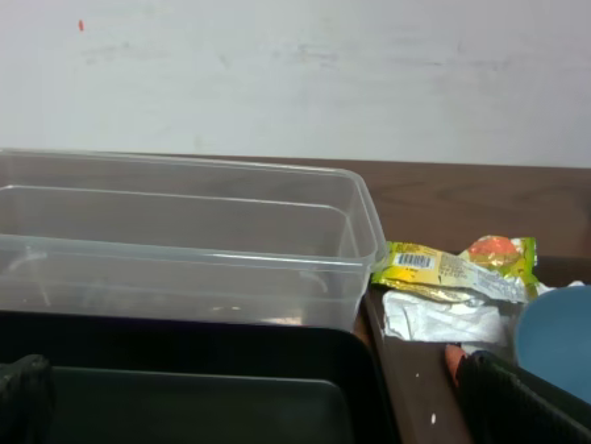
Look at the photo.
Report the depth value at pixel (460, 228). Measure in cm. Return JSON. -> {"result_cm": 49.1}
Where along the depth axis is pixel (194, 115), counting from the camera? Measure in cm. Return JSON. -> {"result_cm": 57.6}
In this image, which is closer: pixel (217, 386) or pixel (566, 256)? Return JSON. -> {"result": "pixel (217, 386)"}
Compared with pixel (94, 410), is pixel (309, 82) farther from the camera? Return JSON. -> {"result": true}
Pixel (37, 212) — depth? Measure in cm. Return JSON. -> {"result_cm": 36.2}
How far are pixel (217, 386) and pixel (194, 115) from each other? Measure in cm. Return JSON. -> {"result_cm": 40.4}
